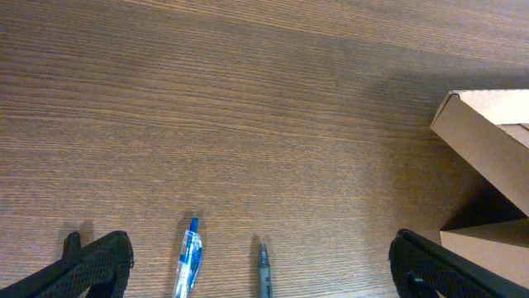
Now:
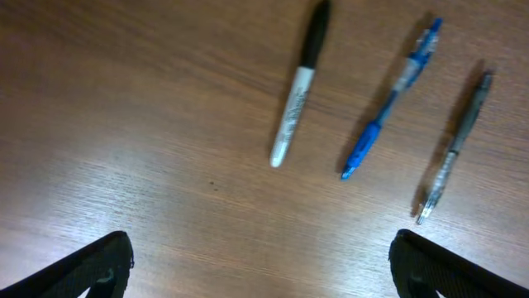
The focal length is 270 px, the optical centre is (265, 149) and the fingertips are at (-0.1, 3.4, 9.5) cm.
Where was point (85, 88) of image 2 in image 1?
out of view
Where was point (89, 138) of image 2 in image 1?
out of view
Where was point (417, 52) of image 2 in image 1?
[185, 254]
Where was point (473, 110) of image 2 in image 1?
[264, 287]
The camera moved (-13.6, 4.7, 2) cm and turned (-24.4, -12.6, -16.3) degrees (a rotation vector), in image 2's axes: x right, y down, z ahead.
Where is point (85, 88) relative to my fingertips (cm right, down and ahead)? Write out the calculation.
In image 1: out of view, so can't triangulate
Estimated depth: about 22.8 cm
Right of the camera: about -15.5 cm
Down from the camera: about -5.2 cm
From the fingertips = (right, down, depth) - fingertips = (-15.5, -5.2, 22.8) - (-0.1, 3.4, 9.5) = (-15.4, -8.6, 13.3) cm
Between the fingers? no
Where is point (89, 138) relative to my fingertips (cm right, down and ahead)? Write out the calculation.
In image 1: out of view, so can't triangulate
Estimated depth: about 24.2 cm
Right of the camera: about -16.0 cm
Down from the camera: about -1.0 cm
From the fingertips = (right, down, depth) - fingertips = (-16.0, -1.0, 24.2) - (-0.1, 3.4, 9.5) = (-15.9, -4.4, 14.7) cm
Between the fingers? no
